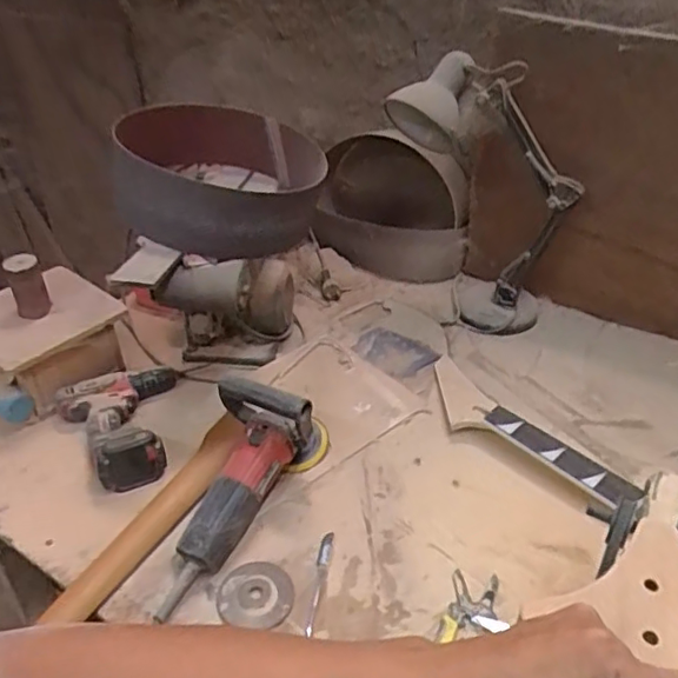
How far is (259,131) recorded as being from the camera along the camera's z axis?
3.379 feet

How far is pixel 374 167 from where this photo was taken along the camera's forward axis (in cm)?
134.5

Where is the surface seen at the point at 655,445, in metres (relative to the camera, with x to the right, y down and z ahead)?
(0.450, 0.152, 0.930)

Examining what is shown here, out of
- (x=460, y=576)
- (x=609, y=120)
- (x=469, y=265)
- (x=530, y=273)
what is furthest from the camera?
(x=469, y=265)

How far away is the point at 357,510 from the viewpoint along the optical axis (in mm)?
857

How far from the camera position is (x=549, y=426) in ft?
3.112

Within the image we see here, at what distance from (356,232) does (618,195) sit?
46.4 cm

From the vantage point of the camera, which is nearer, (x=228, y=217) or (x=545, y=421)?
(x=228, y=217)

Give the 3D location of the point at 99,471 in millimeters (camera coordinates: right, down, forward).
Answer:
(-312, 173, 852)

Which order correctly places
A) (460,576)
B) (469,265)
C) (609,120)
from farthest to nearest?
(469,265)
(609,120)
(460,576)

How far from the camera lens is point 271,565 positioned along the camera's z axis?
0.795 meters

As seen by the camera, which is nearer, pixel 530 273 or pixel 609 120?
pixel 609 120

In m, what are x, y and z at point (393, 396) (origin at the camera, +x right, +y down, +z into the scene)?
(0.086, 0.090, 1.030)

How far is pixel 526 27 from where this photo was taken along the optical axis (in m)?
0.897

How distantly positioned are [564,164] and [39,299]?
0.822 metres

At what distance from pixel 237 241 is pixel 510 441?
0.459 m

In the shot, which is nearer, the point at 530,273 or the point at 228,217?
the point at 228,217

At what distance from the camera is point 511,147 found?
1052 millimetres

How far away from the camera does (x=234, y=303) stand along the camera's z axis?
0.866 meters

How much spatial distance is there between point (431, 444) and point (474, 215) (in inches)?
18.89

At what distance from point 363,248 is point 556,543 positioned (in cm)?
68.1

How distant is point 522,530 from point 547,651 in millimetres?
479

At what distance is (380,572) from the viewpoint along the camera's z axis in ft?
2.599
